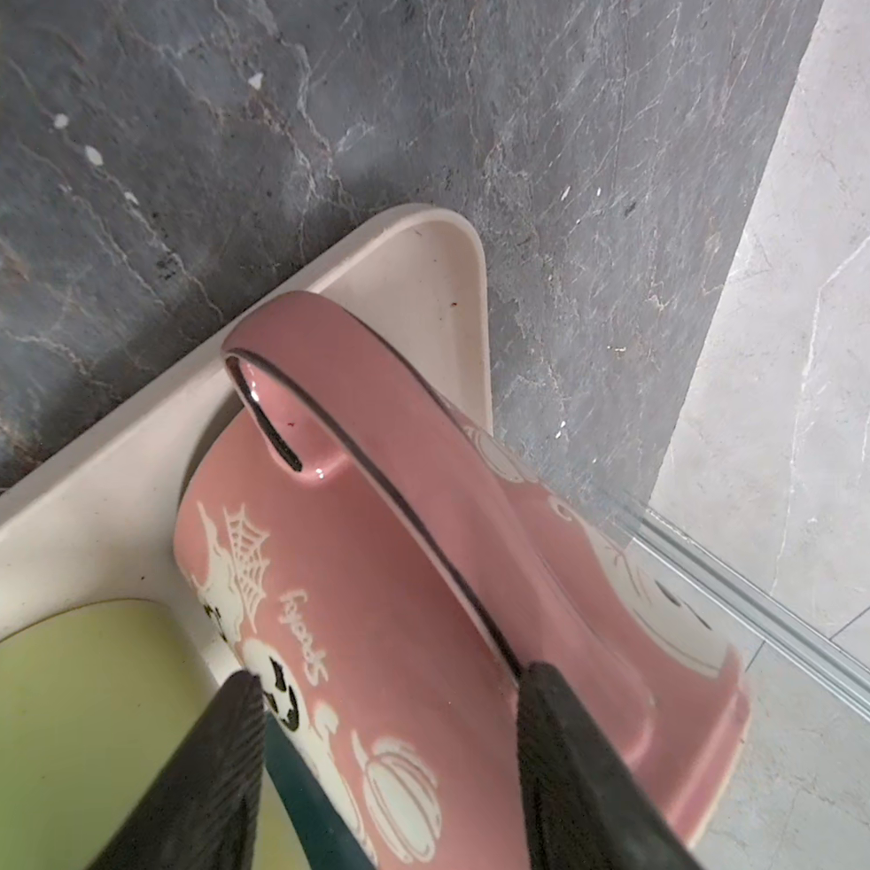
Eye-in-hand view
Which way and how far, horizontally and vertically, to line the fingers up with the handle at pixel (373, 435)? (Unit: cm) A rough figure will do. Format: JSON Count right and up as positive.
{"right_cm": 0, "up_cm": 3}
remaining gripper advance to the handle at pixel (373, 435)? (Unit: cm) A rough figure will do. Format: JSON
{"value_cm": 3}
